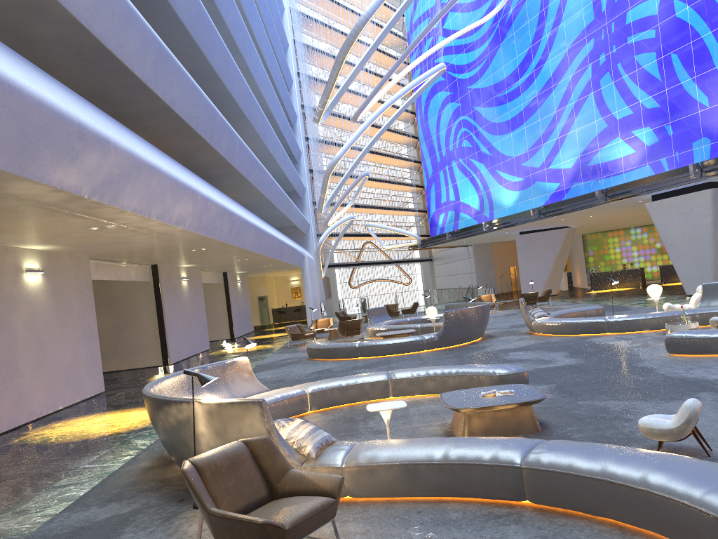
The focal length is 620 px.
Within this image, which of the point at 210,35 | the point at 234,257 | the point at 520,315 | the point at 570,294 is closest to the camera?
the point at 210,35

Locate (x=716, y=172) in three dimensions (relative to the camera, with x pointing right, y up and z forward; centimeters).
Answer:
(1177, 387, 2044)

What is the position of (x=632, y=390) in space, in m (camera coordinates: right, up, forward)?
(3.78, -1.38, 8.60)

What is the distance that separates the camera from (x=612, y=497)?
4265 mm

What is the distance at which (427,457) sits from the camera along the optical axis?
522 centimetres

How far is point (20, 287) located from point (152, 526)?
871cm

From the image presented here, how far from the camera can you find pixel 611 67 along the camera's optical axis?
1052 inches

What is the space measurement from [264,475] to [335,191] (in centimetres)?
2986

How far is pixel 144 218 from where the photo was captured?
418 inches

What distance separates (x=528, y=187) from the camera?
33733 mm

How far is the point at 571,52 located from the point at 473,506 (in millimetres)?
28756

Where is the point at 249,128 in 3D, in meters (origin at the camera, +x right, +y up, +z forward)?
(-4.70, 6.97, 26.77)

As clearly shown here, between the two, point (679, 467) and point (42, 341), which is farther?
point (42, 341)

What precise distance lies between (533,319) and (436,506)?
12.8 m

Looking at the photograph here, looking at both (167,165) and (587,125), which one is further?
(587,125)

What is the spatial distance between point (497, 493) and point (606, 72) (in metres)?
26.6

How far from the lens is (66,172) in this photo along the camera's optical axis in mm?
7510

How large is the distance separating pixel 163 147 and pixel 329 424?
42.8ft

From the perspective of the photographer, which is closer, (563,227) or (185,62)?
(185,62)

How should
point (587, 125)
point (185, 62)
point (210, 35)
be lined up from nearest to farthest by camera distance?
point (210, 35), point (185, 62), point (587, 125)

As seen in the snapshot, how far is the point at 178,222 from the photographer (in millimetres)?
12236

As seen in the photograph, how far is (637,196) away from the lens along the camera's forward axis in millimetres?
25757

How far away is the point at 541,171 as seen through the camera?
32.4 metres
